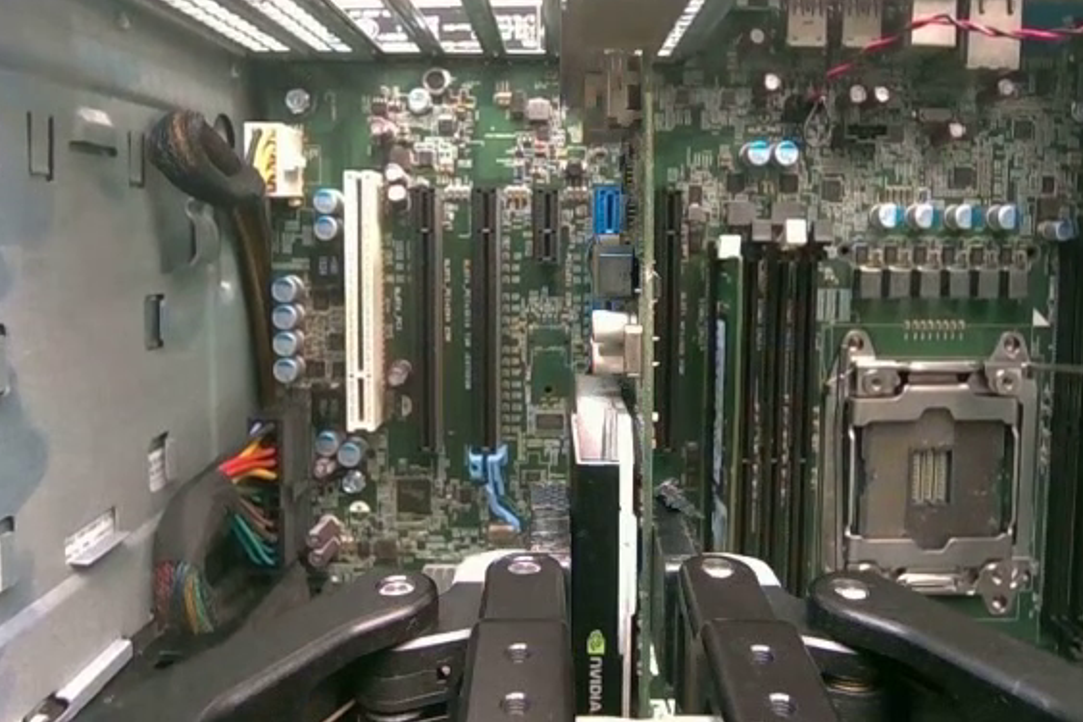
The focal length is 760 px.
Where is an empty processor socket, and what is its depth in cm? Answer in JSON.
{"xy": [930, 466], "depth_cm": 26.5}
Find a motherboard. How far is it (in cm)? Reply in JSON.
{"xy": [478, 303], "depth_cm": 26.0}
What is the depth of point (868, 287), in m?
0.258
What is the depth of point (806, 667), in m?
0.079
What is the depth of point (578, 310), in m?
0.263
